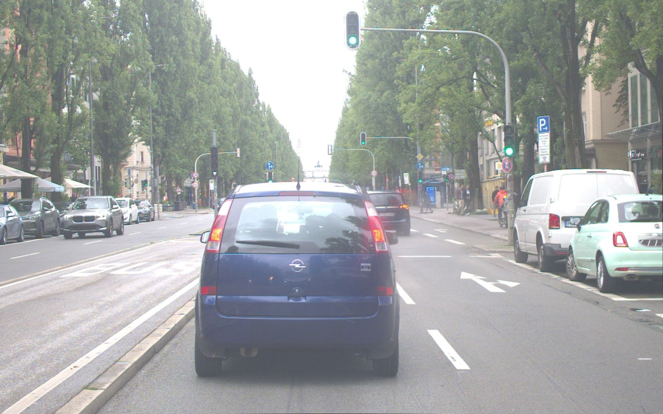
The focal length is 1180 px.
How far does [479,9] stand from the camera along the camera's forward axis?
52.3 meters

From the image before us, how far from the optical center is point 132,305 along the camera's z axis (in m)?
15.0

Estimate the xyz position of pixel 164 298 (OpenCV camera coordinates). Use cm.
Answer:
(-219, 127, 1578)

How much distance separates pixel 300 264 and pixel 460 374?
193cm

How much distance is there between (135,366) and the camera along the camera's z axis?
9740 millimetres

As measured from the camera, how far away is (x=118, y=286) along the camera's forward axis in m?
17.7

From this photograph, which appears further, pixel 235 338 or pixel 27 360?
pixel 27 360

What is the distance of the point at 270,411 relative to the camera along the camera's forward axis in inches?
327

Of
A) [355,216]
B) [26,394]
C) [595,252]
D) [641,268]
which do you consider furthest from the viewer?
[595,252]

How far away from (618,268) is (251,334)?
9.84m

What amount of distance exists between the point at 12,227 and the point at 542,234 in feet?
77.3

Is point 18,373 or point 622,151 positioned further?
point 622,151

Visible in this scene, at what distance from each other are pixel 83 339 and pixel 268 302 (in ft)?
10.4

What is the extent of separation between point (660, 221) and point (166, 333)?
8801 millimetres

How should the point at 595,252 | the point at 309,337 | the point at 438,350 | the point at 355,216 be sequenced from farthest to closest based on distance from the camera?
the point at 595,252, the point at 438,350, the point at 355,216, the point at 309,337

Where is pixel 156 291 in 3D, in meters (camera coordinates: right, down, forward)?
(-2.49, 1.27, 17.02)

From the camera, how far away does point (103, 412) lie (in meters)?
8.00

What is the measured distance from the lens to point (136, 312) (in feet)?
45.1

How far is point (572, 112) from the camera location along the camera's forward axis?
44.9 meters

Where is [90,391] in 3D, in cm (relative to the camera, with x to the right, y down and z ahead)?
(-170, 134, 842)

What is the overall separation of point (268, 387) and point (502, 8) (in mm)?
43161

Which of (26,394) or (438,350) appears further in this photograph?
(438,350)

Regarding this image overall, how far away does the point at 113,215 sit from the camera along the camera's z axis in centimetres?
4589
